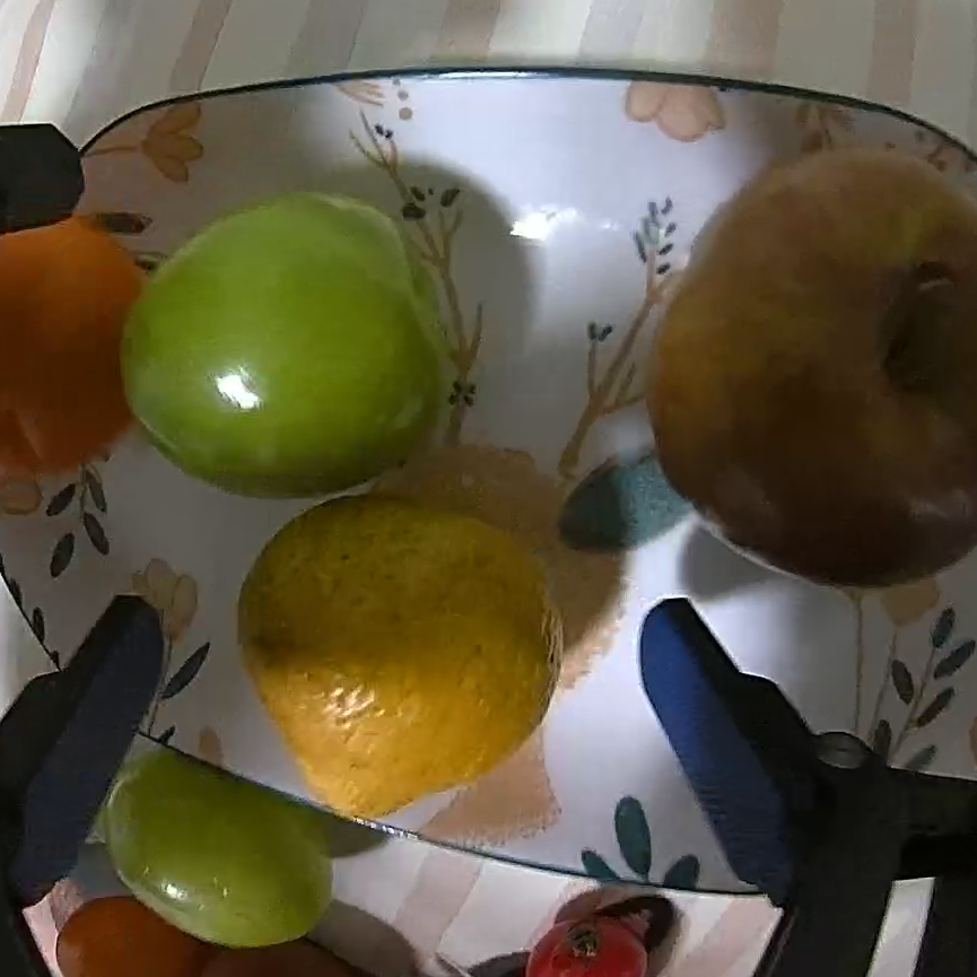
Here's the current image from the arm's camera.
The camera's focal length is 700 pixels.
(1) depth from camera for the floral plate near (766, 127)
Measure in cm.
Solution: 10.5
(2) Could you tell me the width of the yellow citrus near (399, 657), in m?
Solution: 0.051
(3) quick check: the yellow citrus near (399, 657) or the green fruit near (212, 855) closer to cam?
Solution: yellow citrus
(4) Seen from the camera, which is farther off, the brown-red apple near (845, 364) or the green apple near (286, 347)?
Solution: green apple
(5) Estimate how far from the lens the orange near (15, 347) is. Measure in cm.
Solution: 12.5
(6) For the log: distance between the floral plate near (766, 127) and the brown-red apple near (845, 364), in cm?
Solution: 5.8
